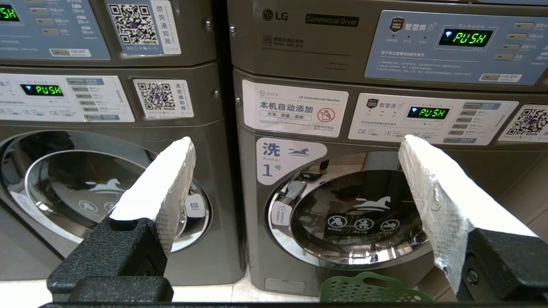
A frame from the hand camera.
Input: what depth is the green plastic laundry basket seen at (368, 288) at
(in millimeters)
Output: Approximately 924 millimeters
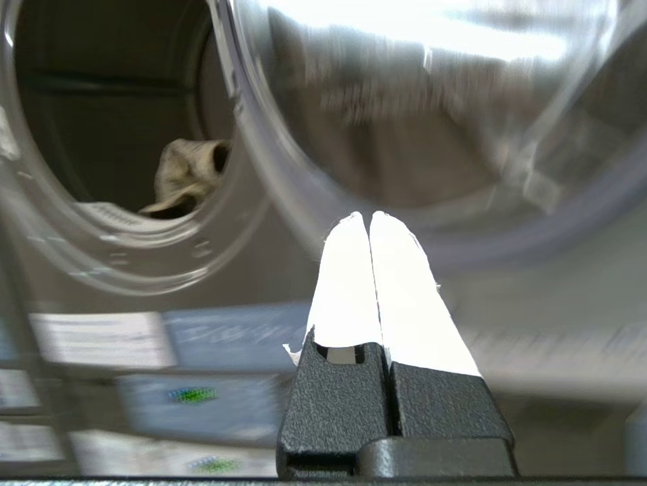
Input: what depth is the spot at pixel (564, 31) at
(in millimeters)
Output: Approximately 359 millimeters
